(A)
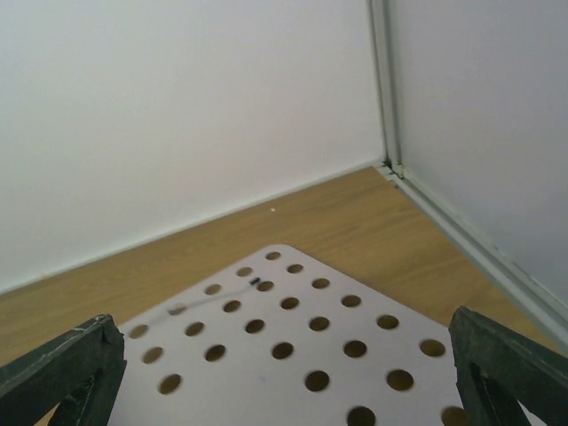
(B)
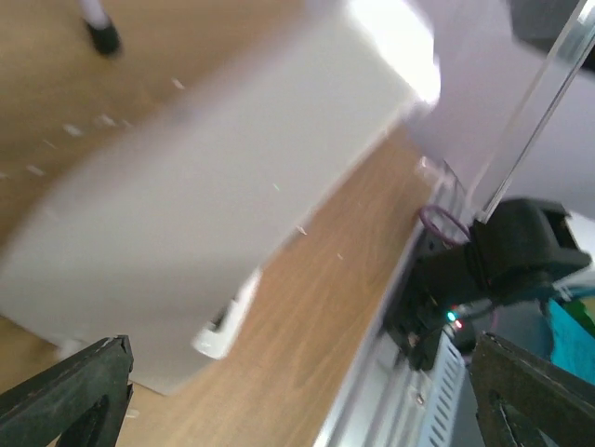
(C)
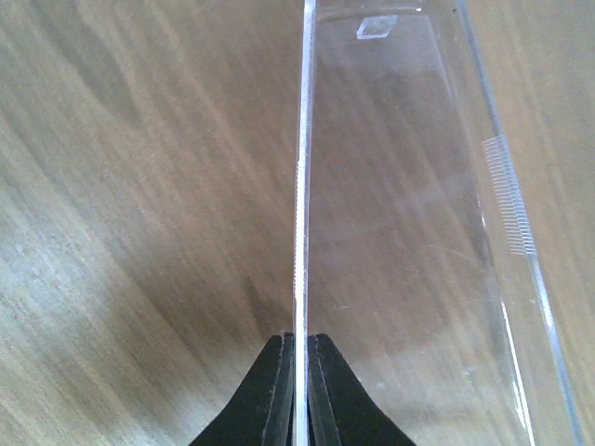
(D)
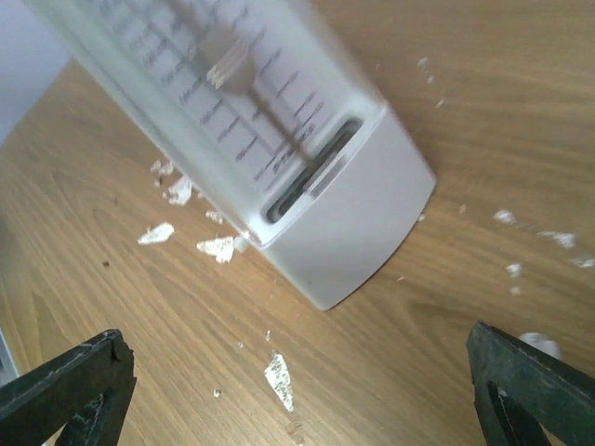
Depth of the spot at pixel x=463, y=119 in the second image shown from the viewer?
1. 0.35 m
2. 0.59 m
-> 2.
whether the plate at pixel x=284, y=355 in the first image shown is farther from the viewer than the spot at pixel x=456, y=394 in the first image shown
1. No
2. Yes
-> 2.
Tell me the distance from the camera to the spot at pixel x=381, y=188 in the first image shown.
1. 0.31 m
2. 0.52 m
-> 2.
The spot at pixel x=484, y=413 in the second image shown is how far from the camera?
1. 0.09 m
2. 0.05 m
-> 1.
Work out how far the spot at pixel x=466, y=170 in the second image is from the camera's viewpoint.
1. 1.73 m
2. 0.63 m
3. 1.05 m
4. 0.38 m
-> 2.
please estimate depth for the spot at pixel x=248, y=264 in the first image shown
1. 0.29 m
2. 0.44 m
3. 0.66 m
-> 2.
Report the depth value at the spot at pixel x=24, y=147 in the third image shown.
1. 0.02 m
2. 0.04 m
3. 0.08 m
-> 3.
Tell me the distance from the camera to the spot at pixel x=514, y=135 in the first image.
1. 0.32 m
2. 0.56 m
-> 1.
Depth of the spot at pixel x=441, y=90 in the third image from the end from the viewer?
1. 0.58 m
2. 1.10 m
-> 1.
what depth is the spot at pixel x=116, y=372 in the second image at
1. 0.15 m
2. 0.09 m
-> 2.
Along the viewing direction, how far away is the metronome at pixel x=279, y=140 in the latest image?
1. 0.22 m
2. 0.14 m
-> 2.
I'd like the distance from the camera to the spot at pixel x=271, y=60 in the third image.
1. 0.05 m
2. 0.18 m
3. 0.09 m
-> 3.
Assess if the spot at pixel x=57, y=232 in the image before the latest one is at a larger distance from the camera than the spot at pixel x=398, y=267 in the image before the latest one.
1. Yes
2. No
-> 2.
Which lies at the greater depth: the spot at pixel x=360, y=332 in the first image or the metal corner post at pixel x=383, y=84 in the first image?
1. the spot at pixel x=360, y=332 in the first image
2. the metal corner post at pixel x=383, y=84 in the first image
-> 2.
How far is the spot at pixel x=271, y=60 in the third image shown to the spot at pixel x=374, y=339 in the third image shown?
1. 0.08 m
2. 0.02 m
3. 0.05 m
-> 1.
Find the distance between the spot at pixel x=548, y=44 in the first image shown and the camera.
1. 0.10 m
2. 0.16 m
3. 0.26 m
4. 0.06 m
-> 3.
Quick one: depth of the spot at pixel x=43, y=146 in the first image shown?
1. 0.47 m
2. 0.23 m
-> 1.
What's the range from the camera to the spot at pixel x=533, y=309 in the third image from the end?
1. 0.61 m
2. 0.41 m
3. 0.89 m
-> 1.
